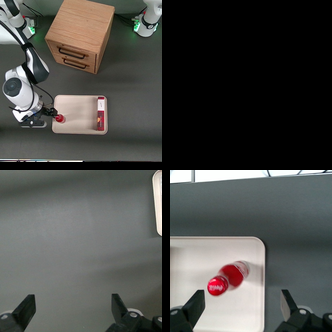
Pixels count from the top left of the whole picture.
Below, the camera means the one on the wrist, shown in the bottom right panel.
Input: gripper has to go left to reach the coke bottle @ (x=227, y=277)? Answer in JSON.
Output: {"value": true}
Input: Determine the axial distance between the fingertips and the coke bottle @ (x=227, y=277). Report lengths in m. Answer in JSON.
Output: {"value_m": 0.075}
